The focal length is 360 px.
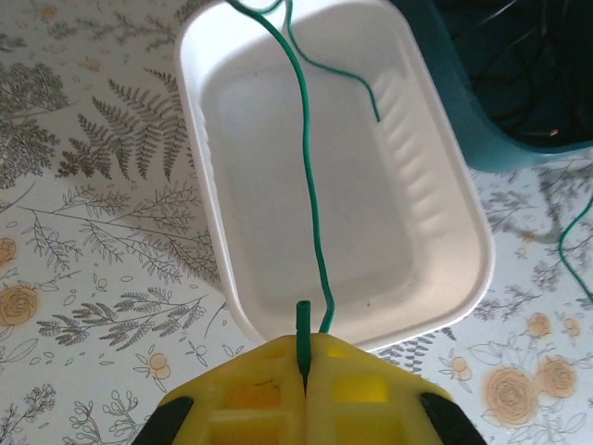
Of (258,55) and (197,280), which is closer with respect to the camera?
(197,280)

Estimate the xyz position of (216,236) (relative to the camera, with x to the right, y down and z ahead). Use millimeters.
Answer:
(-47, 8, 204)

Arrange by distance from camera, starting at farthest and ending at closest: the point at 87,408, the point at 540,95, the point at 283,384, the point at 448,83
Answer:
the point at 540,95
the point at 448,83
the point at 87,408
the point at 283,384

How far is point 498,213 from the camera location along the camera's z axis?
0.965 ft

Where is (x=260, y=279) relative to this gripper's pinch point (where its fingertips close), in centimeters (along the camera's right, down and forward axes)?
(-3.0, 0.6, 16.8)

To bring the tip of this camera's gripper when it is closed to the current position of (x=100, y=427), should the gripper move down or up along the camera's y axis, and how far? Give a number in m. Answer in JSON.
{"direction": "down", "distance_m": 0.097}

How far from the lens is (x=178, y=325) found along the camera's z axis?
0.249 meters

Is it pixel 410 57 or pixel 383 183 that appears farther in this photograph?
pixel 383 183

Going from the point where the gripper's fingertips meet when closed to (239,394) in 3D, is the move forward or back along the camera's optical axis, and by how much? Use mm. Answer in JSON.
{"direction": "back", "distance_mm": 21}

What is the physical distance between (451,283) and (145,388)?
8.48 inches

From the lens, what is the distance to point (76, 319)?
0.244 m

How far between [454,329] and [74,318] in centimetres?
27.0

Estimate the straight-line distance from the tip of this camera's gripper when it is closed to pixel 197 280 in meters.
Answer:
0.181

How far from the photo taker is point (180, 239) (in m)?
0.264

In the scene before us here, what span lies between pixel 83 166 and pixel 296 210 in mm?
164

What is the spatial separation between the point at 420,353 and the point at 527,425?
0.297 ft

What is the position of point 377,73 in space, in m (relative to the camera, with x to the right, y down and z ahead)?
(0.063, -0.121, 0.292)

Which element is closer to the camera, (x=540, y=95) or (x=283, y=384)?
(x=283, y=384)

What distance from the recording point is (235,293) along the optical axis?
0.654 ft

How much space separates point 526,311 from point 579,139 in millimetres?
161

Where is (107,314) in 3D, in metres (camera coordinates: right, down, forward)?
(-0.133, 0.063, 0.247)

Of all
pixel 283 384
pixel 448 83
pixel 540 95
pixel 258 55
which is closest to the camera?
pixel 283 384

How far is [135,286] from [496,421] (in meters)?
0.272

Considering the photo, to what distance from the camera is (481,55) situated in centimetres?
32.9

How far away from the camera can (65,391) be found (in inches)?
9.16

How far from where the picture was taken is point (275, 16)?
0.259 metres

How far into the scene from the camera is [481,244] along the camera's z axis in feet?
0.715
